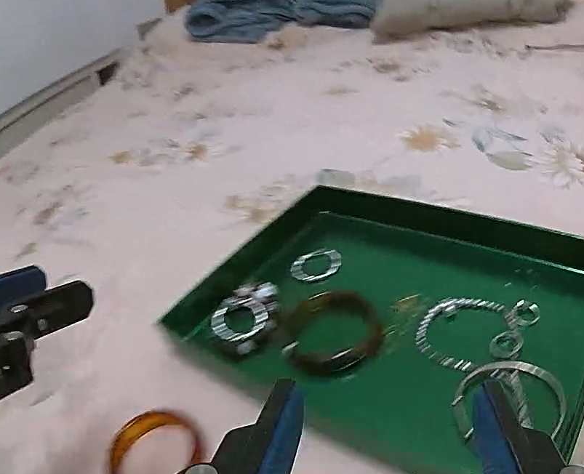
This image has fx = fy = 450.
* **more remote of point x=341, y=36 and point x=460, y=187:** point x=341, y=36
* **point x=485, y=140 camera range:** 53.7 cm
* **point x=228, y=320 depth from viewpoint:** 36.6 cm
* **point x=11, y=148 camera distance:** 170.7 cm
